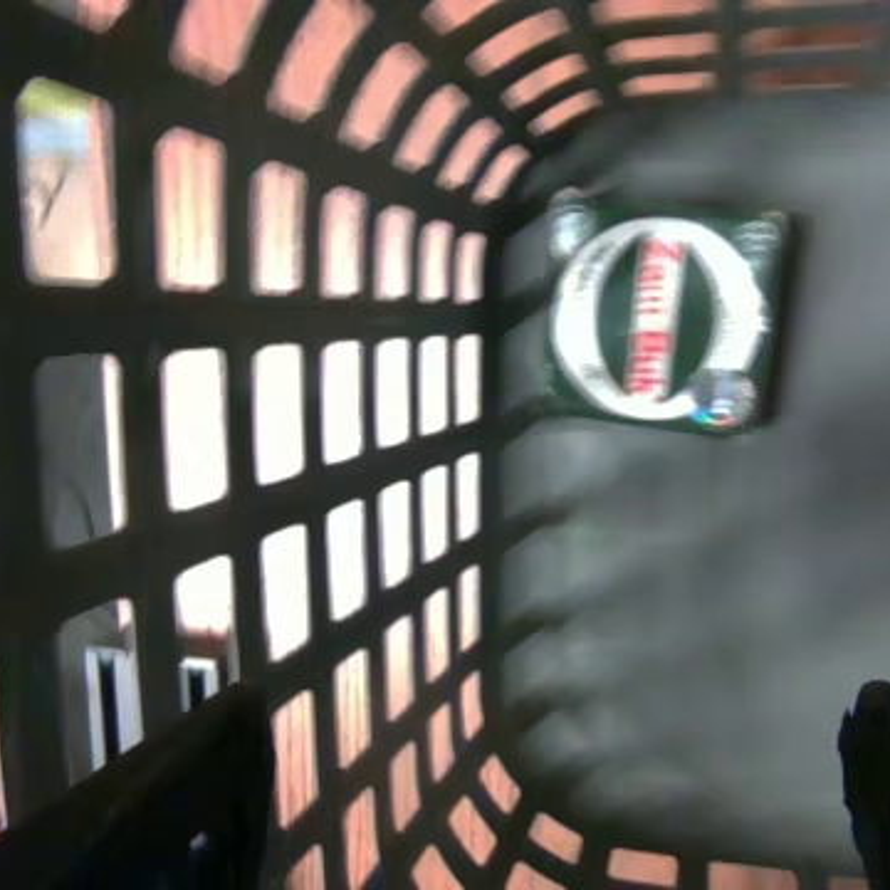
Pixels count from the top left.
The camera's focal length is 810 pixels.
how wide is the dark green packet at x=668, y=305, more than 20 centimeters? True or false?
False.
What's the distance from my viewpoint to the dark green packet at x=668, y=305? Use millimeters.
221 millimeters.
